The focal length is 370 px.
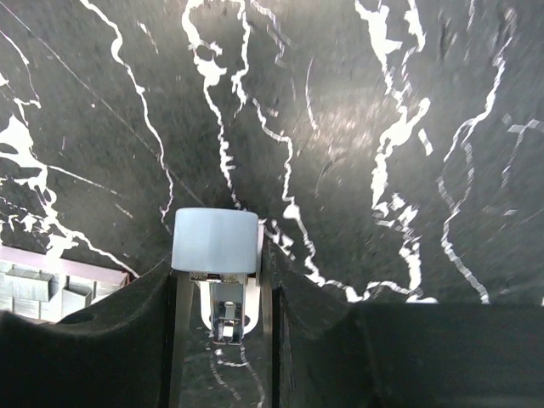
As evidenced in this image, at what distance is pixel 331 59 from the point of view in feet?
0.470

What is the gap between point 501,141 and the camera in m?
0.162

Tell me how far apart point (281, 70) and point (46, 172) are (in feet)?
0.360

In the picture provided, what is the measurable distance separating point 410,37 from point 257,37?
0.190ft

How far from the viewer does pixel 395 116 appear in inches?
6.07

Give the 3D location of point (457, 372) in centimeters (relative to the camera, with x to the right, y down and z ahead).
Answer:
(1.5, 1.4, 3.1)

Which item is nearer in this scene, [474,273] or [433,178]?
[433,178]

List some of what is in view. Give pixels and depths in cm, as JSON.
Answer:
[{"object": "stapler", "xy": [216, 240], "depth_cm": 12.4}]

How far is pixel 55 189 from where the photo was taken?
6.20 inches

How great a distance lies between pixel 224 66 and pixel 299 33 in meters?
0.031

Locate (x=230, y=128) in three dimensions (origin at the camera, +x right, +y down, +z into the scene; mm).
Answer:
(-17, -31, 152)

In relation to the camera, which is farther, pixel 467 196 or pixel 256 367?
pixel 256 367

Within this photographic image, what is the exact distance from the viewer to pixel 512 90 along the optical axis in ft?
0.502

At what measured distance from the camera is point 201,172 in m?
0.159

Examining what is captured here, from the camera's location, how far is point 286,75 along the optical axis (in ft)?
0.475

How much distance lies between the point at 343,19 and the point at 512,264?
143 mm

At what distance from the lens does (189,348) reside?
199mm

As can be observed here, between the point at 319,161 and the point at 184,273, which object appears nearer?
the point at 184,273
